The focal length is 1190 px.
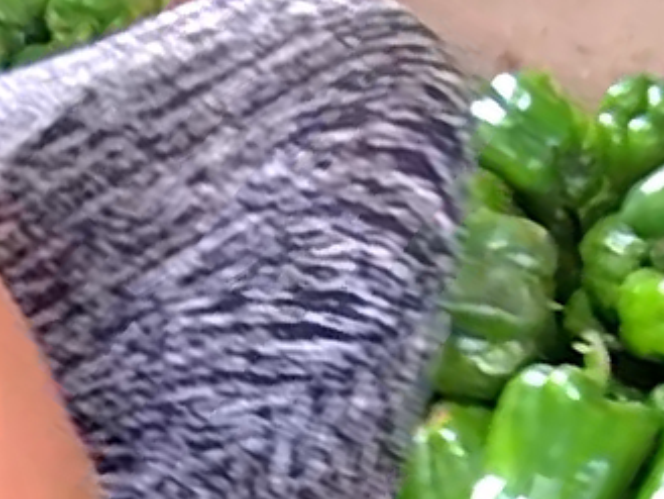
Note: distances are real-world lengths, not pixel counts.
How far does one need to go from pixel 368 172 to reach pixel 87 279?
89 millimetres

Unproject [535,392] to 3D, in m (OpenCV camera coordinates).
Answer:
(0.110, 0.077, 0.636)

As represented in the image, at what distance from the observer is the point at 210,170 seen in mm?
354

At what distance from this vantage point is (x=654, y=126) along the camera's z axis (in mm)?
830

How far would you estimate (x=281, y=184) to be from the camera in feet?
1.174

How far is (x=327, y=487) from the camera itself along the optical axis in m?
0.451

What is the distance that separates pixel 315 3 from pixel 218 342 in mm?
111

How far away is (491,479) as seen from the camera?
634 millimetres

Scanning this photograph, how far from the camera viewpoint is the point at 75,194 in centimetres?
34.3

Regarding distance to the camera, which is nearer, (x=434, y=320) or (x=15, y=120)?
(x=15, y=120)

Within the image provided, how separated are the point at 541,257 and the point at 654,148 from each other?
164mm

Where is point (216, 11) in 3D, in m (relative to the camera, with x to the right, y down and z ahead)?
(-0.036, -0.076, 0.381)

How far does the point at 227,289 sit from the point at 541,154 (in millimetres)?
497

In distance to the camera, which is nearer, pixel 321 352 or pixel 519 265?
pixel 321 352

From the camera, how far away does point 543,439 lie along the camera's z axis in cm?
62.3

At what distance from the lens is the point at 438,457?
2.293ft

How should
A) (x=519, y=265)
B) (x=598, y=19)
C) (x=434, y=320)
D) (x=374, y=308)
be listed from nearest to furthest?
1. (x=374, y=308)
2. (x=434, y=320)
3. (x=519, y=265)
4. (x=598, y=19)

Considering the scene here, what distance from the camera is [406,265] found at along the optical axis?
38.5 centimetres

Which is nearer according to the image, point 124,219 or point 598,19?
point 124,219

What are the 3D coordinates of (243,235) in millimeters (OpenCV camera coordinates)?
(-26, -4, 356)

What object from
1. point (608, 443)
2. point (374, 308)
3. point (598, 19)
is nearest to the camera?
point (374, 308)

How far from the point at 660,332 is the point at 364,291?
36.1 cm
